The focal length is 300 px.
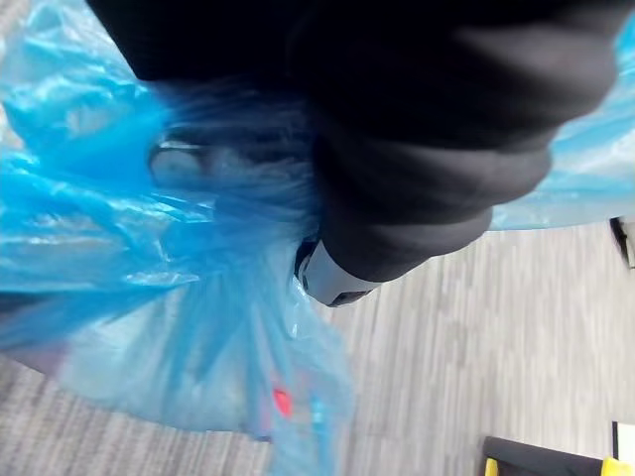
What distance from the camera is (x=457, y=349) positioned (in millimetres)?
1240

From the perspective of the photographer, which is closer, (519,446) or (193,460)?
(193,460)

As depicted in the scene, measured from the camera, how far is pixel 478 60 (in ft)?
0.332

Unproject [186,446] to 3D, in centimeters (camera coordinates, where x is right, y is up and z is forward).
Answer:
(-25.8, -36.7, 55.1)

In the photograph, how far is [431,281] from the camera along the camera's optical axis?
117.4 cm

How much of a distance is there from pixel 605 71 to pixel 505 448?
154.7 cm

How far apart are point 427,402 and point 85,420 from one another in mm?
980

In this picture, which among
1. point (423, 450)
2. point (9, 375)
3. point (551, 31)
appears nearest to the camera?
point (551, 31)

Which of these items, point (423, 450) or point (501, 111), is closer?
point (501, 111)

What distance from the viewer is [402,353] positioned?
1005 millimetres

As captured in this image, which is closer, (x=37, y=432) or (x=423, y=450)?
(x=37, y=432)

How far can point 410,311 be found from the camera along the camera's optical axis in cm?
106.1

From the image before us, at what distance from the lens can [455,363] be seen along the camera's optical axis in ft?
4.004

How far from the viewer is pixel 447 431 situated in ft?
3.687

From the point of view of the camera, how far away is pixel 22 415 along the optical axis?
0.421 meters

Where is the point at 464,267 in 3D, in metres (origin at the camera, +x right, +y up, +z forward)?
(0.624, -0.094, 1.366)

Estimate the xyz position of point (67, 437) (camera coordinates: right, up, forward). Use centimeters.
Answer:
(-39.4, -29.1, 45.0)

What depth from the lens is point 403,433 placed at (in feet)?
3.152

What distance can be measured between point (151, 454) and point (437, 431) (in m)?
0.947

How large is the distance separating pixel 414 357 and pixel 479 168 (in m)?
1.034

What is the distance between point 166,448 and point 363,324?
0.558 m

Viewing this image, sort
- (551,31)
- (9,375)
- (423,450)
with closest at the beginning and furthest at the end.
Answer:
1. (551,31)
2. (9,375)
3. (423,450)

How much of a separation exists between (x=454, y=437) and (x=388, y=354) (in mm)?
518
